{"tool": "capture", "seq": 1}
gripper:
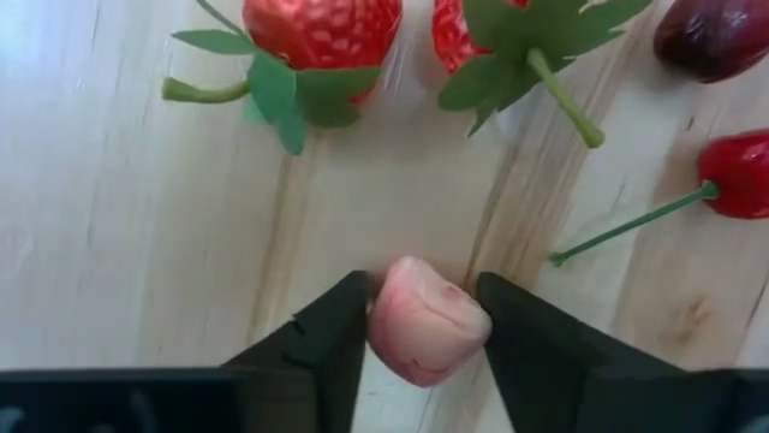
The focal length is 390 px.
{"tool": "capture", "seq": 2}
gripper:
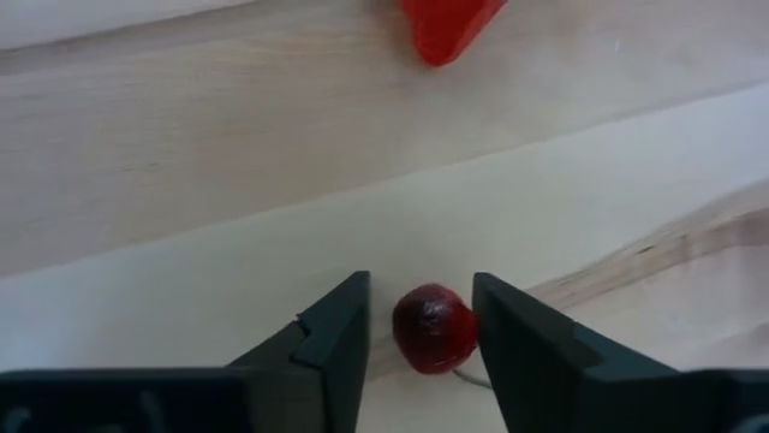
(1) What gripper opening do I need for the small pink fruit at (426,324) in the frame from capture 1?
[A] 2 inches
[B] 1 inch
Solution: [B] 1 inch
